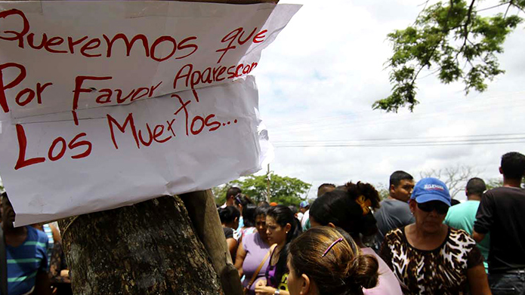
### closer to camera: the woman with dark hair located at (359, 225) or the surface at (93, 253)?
the surface at (93, 253)

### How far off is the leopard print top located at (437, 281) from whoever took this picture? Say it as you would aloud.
two hundred thirty-nine centimetres

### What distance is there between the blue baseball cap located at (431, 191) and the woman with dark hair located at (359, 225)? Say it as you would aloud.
thirty-three centimetres

